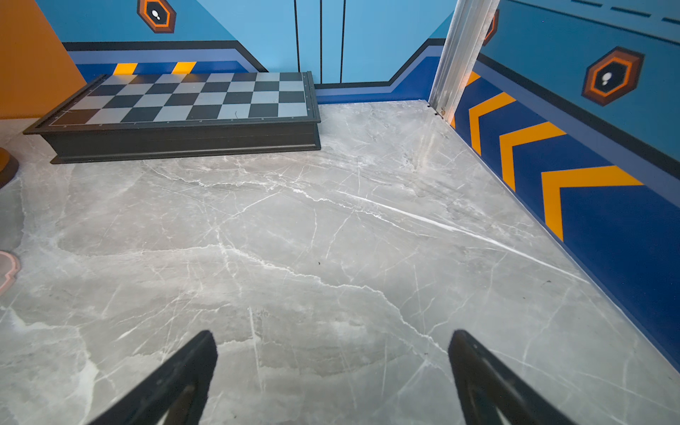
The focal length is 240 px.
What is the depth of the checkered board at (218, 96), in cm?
30.3
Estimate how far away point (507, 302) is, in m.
0.187
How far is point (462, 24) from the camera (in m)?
0.366
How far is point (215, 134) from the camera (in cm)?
28.4
